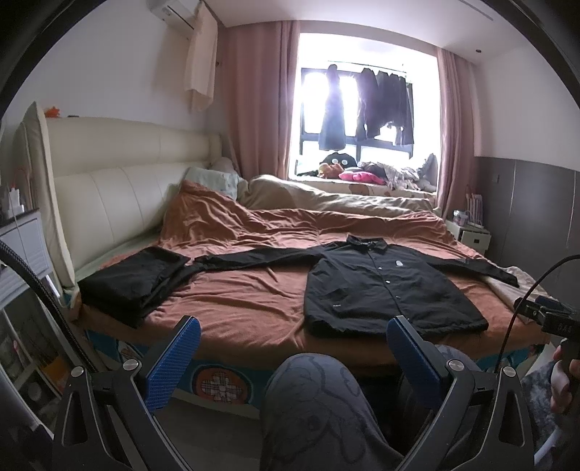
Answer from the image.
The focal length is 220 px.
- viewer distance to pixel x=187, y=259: 63 centimeters.
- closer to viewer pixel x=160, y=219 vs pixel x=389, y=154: Pixel x=160, y=219.
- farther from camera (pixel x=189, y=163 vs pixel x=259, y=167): Pixel x=259, y=167.
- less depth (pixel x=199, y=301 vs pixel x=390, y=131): Pixel x=199, y=301.
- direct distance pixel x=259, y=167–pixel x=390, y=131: 161 centimeters.
